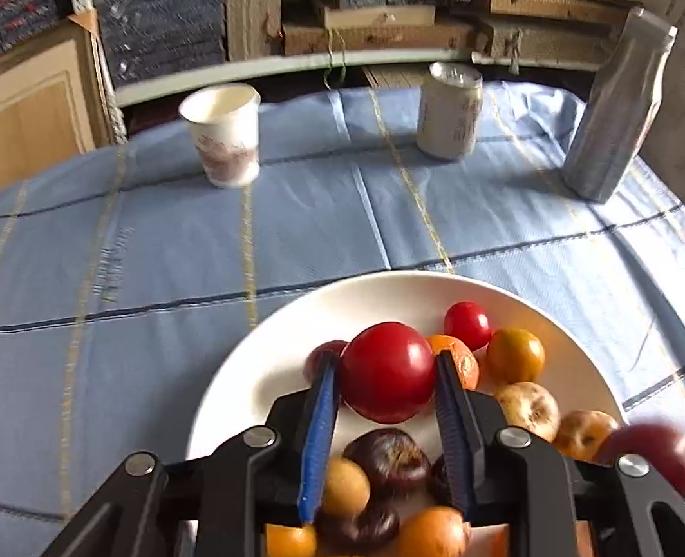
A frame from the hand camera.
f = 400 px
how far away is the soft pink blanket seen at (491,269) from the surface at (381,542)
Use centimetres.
not in frame

I need to know which of the surface at (513,108) and the can is farther from the camera.
the surface at (513,108)

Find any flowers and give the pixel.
not visible

Point to a silver bottle, then give the depth in centimetres.
(617,112), 28.4 cm

Would you say the blue tablecloth seen at (102,260) lies more than 70 cm from where the camera is?
no

